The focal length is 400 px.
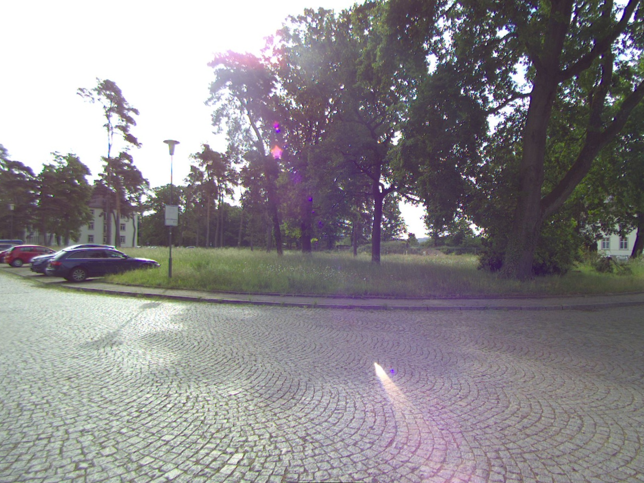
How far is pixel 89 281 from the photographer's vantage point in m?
15.3

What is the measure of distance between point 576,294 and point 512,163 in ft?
19.3

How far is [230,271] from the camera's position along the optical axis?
1446 centimetres

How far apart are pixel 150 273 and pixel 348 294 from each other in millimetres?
8516

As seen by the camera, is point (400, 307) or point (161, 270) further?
point (161, 270)

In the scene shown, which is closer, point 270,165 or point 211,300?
point 211,300

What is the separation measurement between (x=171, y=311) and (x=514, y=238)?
14289mm

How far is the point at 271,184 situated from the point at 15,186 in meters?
64.7

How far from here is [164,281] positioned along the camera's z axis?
14548 millimetres

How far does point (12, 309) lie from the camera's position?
29.3 ft

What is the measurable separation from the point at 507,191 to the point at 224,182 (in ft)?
223

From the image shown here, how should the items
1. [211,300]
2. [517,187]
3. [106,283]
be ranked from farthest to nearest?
[517,187]
[106,283]
[211,300]

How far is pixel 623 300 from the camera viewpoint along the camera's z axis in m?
12.7

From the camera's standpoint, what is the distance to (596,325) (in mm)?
7922

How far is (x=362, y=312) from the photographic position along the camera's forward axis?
9.57 meters

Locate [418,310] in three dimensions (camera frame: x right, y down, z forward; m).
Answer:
(2.48, 1.71, 10.08)

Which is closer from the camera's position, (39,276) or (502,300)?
(502,300)

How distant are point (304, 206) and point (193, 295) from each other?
34540 millimetres

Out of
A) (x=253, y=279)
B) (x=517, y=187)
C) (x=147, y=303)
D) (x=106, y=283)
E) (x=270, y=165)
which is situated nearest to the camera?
(x=147, y=303)

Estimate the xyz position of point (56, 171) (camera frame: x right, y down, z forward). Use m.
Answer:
(-49.15, -12.45, 74.78)

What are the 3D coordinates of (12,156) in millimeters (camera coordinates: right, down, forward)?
(-49325, -12972, 64445)

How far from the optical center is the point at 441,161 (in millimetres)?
12351

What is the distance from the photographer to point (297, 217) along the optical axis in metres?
41.5
